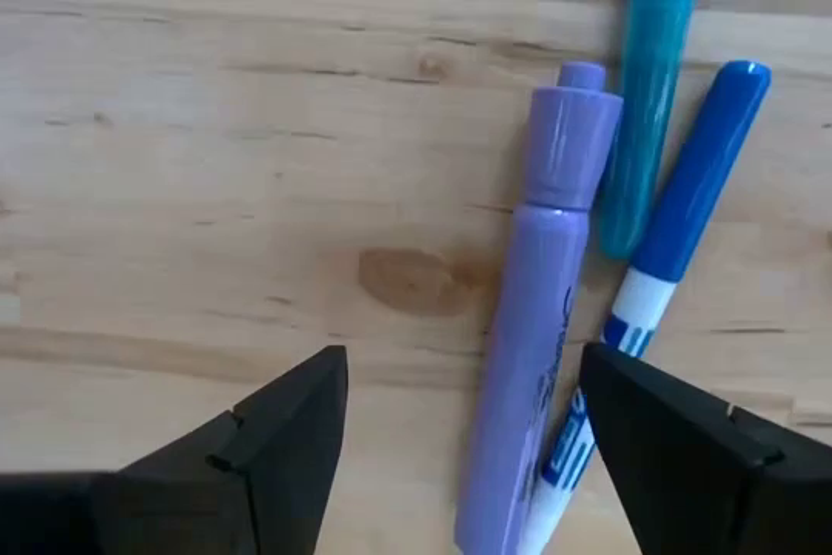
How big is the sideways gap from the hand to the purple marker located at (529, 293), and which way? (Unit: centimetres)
1.3 centimetres to the right
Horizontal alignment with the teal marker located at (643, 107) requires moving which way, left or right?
right
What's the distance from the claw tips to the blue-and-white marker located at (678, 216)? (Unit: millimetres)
about 56 millimetres
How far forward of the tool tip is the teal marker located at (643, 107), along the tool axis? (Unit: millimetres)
about 15 millimetres
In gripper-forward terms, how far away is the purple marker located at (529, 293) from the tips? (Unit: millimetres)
about 9 millimetres
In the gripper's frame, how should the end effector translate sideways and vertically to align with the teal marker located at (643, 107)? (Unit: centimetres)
3.5 centimetres to the right, then 5.2 centimetres up
